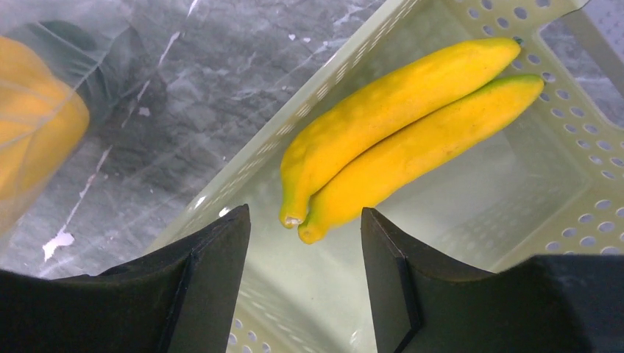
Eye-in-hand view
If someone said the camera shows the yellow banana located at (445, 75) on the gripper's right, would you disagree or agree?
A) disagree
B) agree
B)
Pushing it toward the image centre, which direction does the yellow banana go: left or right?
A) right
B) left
B)
